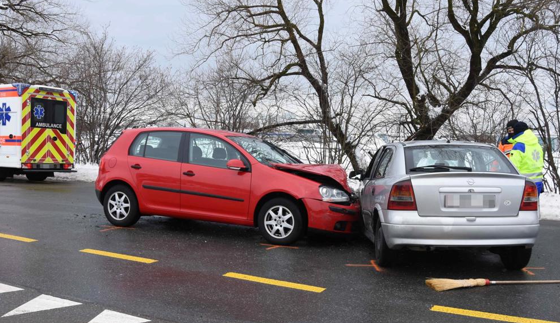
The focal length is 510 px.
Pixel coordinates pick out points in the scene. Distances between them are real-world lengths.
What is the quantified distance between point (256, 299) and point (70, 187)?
11.2 m

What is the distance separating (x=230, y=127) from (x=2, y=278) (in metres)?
12.5

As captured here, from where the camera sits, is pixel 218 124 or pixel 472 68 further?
pixel 218 124

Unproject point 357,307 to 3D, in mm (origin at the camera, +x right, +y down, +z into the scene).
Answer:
(649, 1226, 4213)

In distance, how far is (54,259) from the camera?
569cm

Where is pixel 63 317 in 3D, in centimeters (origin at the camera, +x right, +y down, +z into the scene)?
(-166, 120, 388)

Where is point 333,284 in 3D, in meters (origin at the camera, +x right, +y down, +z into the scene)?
(0.52, 1.20, 4.91)

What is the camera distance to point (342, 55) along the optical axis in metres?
14.3

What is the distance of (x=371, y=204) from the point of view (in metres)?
5.99

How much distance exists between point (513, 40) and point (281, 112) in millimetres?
6999

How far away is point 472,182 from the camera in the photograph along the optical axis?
5.01m

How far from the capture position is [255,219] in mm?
6776

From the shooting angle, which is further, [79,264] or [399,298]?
[79,264]

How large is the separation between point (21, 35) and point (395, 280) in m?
26.1

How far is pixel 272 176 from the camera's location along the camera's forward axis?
6.64 metres

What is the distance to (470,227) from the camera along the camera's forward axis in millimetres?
4915

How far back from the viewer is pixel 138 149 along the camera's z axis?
765cm

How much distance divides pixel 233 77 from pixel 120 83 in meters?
7.47

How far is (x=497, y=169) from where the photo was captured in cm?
541

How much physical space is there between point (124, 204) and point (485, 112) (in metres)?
10.3

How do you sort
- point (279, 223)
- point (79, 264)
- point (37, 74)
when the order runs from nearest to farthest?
1. point (79, 264)
2. point (279, 223)
3. point (37, 74)

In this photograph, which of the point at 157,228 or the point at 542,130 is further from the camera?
the point at 542,130

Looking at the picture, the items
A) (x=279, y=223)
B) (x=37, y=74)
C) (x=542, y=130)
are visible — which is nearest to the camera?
(x=279, y=223)
